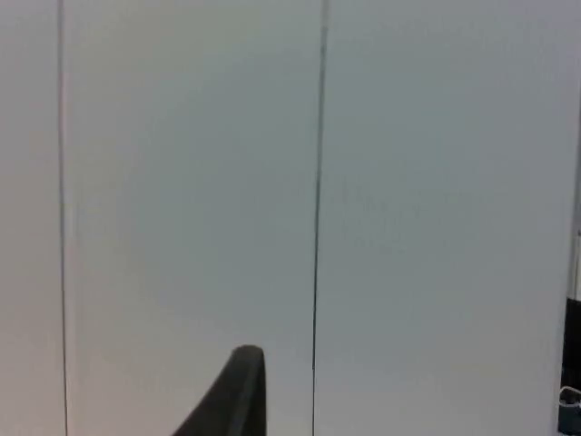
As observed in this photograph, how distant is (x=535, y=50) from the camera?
2.730 ft

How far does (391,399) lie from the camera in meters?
0.906

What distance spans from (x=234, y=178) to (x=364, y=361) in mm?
361

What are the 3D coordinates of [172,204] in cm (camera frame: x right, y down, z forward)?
(-18.2, -4.5, 85.8)

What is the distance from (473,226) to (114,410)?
0.639 meters

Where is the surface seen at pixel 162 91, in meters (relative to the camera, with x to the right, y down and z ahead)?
(-0.192, -0.215, 0.838)

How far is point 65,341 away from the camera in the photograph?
2.898 ft

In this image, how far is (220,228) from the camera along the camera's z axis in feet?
2.835

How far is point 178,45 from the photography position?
83.1 centimetres

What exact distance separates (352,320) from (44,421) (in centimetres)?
52.0

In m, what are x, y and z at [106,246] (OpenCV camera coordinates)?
(-0.285, 0.020, 0.866)

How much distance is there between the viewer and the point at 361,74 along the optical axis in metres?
0.832

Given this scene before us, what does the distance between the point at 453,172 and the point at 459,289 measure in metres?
0.185

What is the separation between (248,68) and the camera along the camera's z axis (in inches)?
32.92

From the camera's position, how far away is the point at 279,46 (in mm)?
832

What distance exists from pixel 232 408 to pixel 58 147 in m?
0.849

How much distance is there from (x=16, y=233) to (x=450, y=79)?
0.701 meters

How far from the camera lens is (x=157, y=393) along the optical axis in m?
0.897
